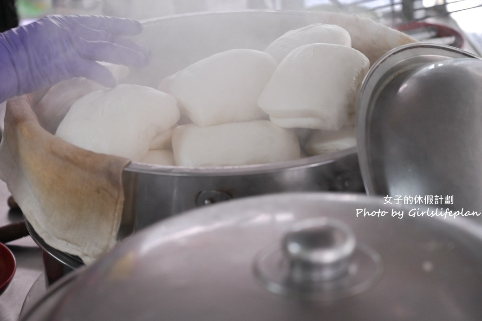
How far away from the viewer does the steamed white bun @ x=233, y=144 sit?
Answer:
87 cm
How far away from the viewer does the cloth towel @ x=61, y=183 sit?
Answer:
81 cm
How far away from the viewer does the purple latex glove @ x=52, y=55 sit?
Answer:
98 cm
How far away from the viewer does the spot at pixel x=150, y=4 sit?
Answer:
175 cm
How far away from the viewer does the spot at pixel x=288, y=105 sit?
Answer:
88 cm
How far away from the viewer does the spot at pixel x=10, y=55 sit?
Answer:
96 cm
